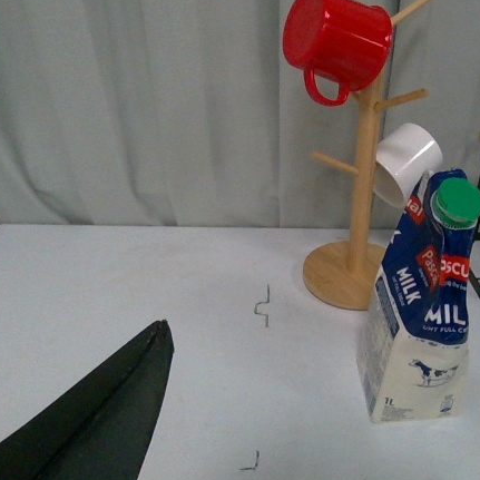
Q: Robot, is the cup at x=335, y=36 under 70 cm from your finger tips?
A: yes
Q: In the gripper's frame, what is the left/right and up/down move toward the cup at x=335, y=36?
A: 1.6 cm right / 2.9 cm up
